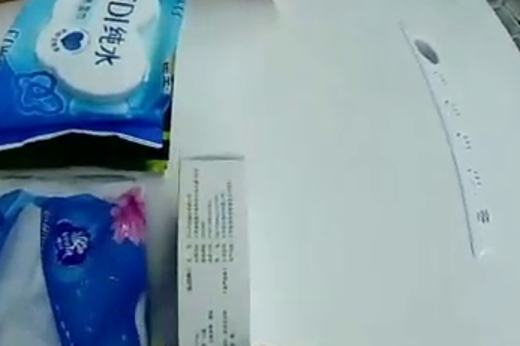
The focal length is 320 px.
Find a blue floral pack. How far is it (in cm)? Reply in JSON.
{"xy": [51, 307], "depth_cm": 10.7}
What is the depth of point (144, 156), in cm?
18.2
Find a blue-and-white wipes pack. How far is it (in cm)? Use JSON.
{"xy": [89, 50], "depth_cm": 15.8}
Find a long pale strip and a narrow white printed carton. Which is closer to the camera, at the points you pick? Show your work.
Long pale strip: at (453, 143), depth ~ 25.5 cm
Narrow white printed carton: at (215, 292), depth ~ 11.9 cm
Comparison: 11.9 < 25.5
Closer to the camera: narrow white printed carton
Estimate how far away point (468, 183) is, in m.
0.24
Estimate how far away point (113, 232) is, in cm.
13.3
